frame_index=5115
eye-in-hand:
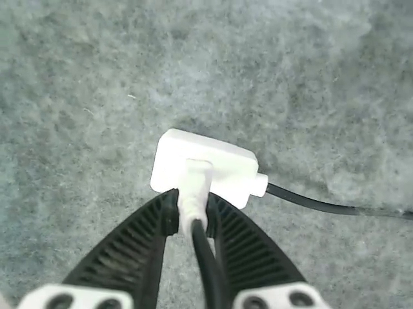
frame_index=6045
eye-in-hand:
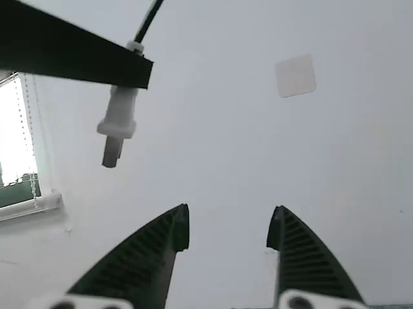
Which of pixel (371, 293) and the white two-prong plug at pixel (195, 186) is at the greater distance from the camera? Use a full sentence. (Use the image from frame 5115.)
Of pixel (371, 293) and the white two-prong plug at pixel (195, 186), the one sitting further away is pixel (371, 293).
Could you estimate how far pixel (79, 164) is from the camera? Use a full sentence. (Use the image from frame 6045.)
Pixel (79, 164) has a depth from the camera of 637 mm.
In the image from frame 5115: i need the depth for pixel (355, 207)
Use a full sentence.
The distance between the lens and pixel (355, 207) is 163 mm.
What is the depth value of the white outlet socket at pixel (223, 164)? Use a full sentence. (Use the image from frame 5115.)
The range from the camera to the white outlet socket at pixel (223, 164) is 145 mm.
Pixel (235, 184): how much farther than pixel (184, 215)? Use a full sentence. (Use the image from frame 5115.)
The distance from the camera to pixel (235, 184) exceeds that to pixel (184, 215) by 30 mm.
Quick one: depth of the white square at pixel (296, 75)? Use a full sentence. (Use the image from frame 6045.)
The camera sees the white square at pixel (296, 75) at a depth of 431 mm.
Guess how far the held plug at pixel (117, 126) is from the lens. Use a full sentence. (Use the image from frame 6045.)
From the lens, the held plug at pixel (117, 126) is about 113 mm away.
